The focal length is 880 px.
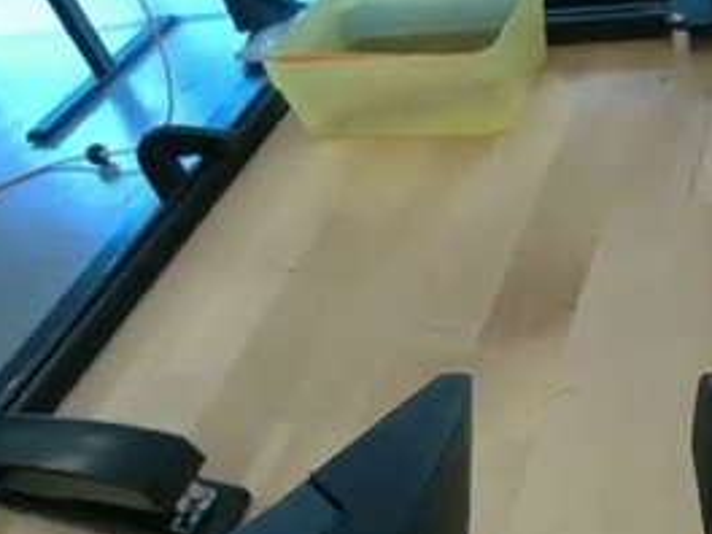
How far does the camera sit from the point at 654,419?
38.3 cm

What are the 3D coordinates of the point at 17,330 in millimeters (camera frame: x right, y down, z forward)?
(-765, 146, 2181)

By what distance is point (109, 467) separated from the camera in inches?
16.13

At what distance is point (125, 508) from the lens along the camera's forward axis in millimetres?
440

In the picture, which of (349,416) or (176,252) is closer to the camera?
(349,416)

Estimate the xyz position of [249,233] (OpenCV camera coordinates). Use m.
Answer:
(-0.068, -0.023, 0.611)

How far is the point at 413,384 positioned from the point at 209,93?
249.4 cm

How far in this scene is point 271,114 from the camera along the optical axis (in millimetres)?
708

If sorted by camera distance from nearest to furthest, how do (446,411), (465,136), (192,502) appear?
(446,411) → (192,502) → (465,136)

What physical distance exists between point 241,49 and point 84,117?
0.547 m

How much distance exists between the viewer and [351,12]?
2.351 ft

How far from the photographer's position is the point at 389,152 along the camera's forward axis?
0.631m

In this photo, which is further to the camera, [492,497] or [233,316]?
[233,316]

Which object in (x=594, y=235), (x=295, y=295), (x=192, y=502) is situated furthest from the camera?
(x=295, y=295)

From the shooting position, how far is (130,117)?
2869 millimetres

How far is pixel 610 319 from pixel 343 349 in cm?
14.8

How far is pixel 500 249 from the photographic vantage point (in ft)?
1.670

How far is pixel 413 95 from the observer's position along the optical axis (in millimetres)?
602

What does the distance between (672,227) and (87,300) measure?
1.187 ft

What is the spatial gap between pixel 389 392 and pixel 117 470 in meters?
0.133

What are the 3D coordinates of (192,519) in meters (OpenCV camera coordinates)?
(-0.073, 0.116, 0.420)

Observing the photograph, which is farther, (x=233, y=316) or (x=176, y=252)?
(x=176, y=252)

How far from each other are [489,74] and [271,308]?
8.04 inches
